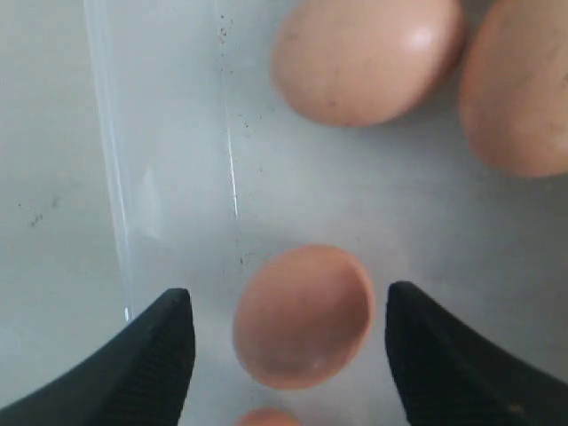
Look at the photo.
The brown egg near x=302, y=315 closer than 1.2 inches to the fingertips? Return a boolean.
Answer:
true
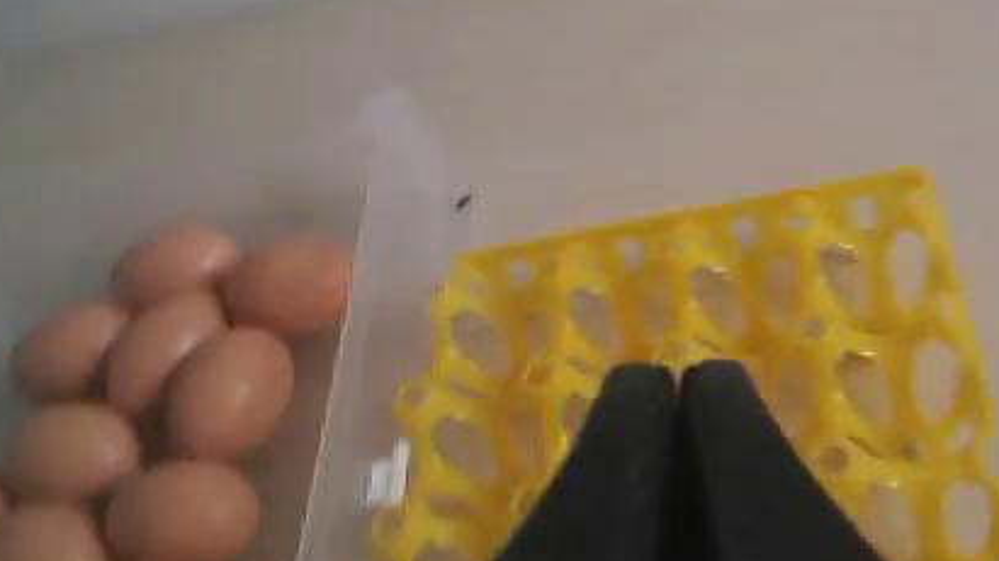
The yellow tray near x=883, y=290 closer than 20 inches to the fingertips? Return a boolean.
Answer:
true
